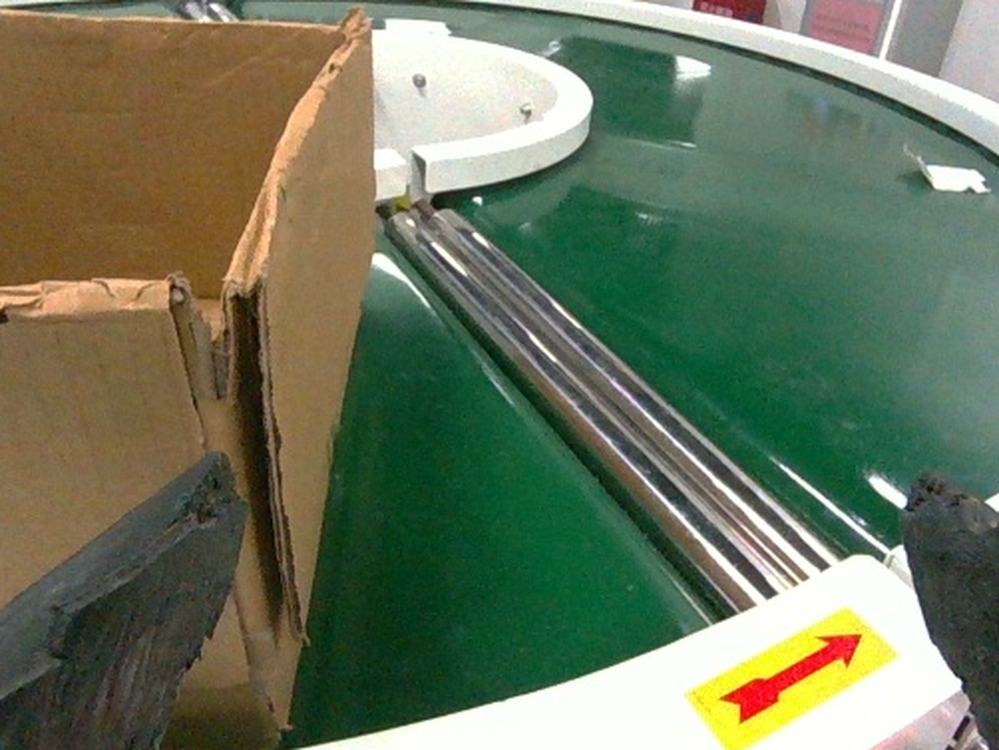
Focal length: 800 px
The Euclidean distance from the gripper fingertips to the red arrow stickers near [797, 669] is 23.1 centimeters.
